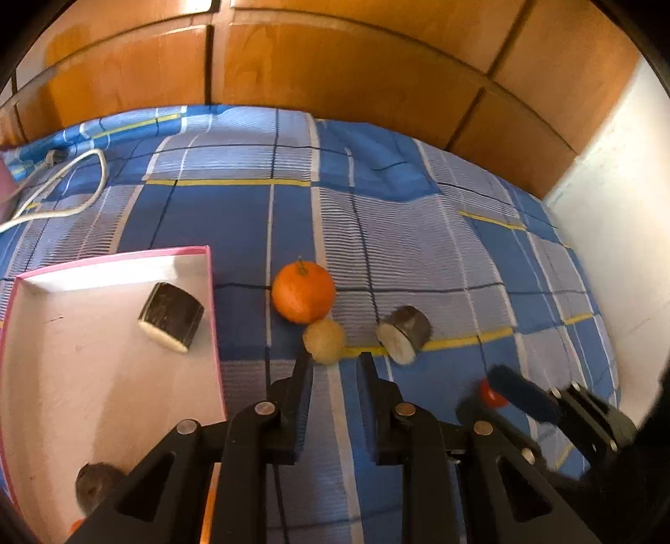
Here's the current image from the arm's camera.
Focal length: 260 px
If you measured straight from the surface at [295, 226] to the small tan round fruit at [324, 341] with a ruler, what would you get? No need to be exact. Write numbers in words. ten centimetres
Checking: how far is the surface at [439, 394] from my camera right now? No need to be exact. Write numbers in words. sixteen centimetres
Find a blue checked bedsheet and give the pixel. [418, 234]
